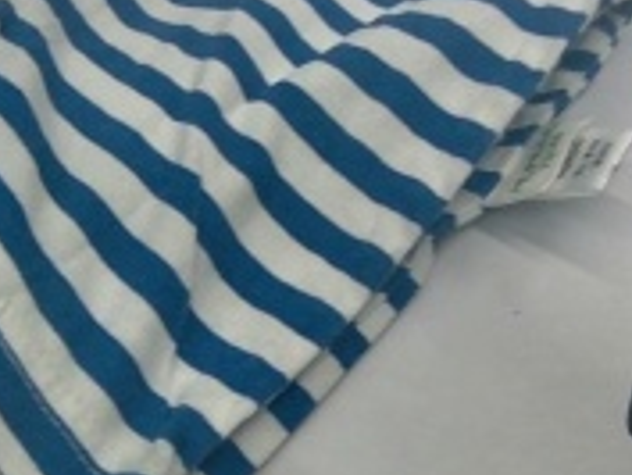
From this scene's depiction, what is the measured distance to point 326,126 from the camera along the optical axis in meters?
0.184

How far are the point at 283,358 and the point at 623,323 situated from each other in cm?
7.2

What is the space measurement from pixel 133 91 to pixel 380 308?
3.09 inches

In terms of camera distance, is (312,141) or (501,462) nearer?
(501,462)

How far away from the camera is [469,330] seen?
0.171 metres

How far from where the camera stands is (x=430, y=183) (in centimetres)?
17.7

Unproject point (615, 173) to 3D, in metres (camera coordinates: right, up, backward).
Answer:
(0.071, 0.015, -0.201)

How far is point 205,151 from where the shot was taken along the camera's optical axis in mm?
172

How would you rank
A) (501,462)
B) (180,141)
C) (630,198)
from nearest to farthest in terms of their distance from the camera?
(501,462) → (180,141) → (630,198)

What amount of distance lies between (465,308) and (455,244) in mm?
18

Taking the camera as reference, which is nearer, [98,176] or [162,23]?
[98,176]

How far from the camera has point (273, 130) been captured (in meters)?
0.180

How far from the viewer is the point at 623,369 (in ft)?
0.541

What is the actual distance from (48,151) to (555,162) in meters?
0.114

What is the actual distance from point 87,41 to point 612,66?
0.142 meters

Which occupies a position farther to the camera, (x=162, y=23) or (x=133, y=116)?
(x=162, y=23)

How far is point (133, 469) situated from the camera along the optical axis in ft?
0.447

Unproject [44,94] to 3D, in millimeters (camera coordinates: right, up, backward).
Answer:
(-63, 33, -176)

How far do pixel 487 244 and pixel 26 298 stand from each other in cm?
10.4

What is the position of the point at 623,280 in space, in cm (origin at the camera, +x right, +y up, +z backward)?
(6.5, -1.0, -18.0)

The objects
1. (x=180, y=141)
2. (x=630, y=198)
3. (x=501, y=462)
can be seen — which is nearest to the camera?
(x=501, y=462)

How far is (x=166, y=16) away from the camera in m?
0.214

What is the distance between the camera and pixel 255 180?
17.4 centimetres
